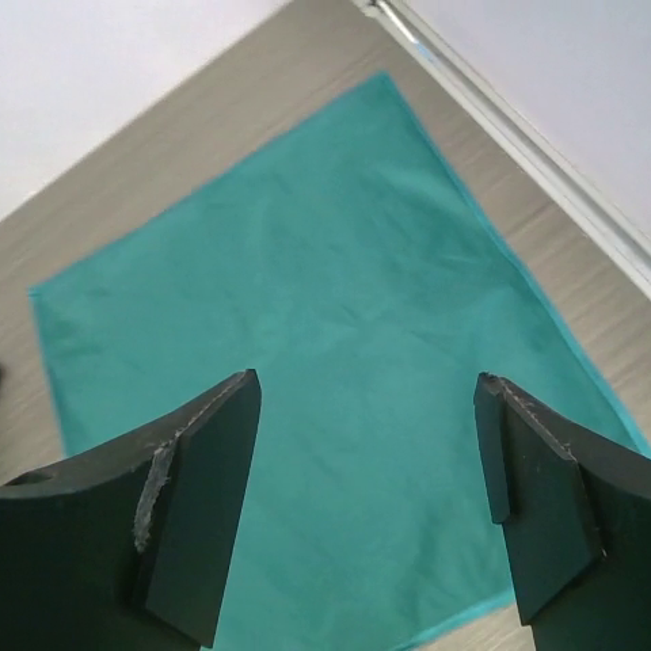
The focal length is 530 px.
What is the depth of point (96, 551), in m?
0.065
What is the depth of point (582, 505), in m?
0.077
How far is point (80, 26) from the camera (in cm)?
52.6
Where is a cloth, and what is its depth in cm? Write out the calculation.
Pixel: (338, 267)
Edges: (185, 199), (474, 616)
Size in the image = √((474 - 185)² + (616 - 199)²) = 507 px
True size ≈ 47.0 cm
Depth = focal length × true size / size in the image = 530 × 47.0 / 507 = 49.1 cm
